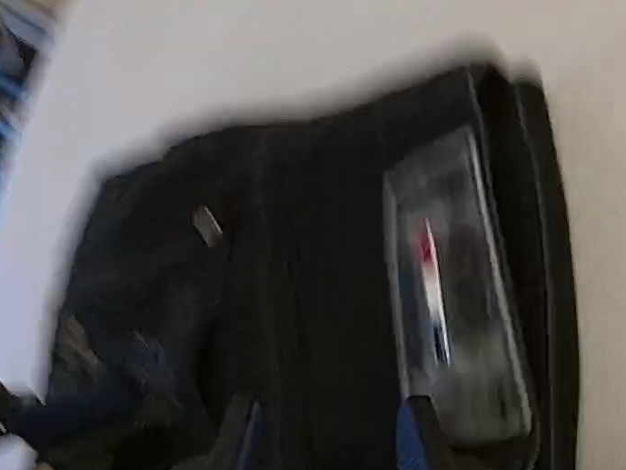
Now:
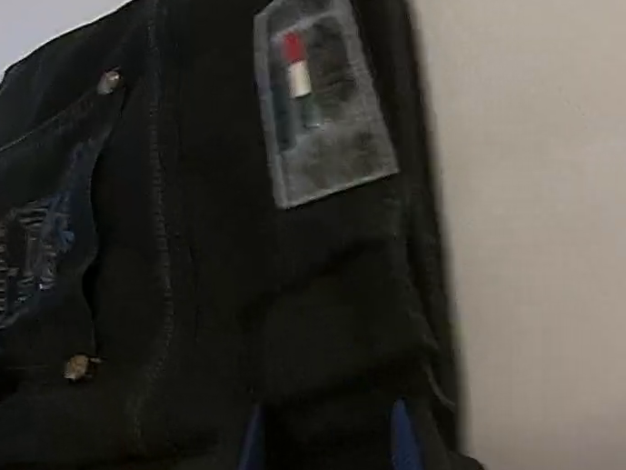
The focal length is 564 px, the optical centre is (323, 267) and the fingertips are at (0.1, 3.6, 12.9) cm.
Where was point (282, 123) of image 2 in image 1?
[413, 337]
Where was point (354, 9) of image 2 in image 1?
[491, 211]
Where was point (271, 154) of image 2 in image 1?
[400, 367]
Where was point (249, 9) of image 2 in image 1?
[374, 166]
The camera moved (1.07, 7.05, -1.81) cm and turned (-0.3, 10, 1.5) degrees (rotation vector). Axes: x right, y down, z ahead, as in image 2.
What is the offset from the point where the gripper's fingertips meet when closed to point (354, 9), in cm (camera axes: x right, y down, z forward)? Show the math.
Same point in image 1: (491, 211)
Lens distortion: too large to triangulate
Depth by eye ≈ 17.8 cm
Right of the camera ≈ 1.1 cm
Down from the camera ≈ -8.8 cm
From the fingertips = (right, down, depth) − fingertips = (1.1, -8.8, 17.8) − (0.1, 3.6, 12.9) = (1.0, -12.4, 4.9) cm
Between the fingers? no
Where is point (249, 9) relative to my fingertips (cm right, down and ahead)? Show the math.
Same point in image 1: (374, 166)
Lens distortion: too large to triangulate
Depth by eye ≈ 20.0 cm
Right of the camera ≈ -2.9 cm
Down from the camera ≈ -10.0 cm
From the fingertips = (right, down, depth) − fingertips = (-2.9, -10.0, 20.0) − (0.1, 3.6, 12.9) = (-3.0, -13.6, 7.1) cm
Between the fingers? no
